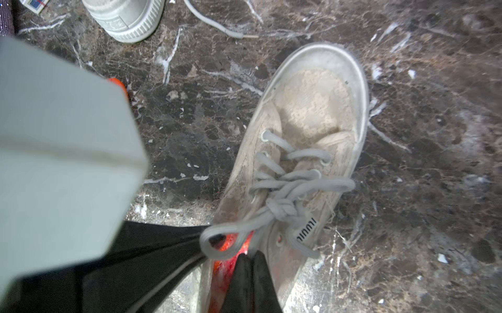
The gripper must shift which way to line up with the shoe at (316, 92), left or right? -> right
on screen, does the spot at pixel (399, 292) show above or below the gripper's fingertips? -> below
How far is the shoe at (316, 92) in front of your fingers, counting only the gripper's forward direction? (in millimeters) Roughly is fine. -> 87 mm
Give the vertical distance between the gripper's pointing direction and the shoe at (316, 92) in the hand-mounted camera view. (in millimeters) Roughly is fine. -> up: 70 mm
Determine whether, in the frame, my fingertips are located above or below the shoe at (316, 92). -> below
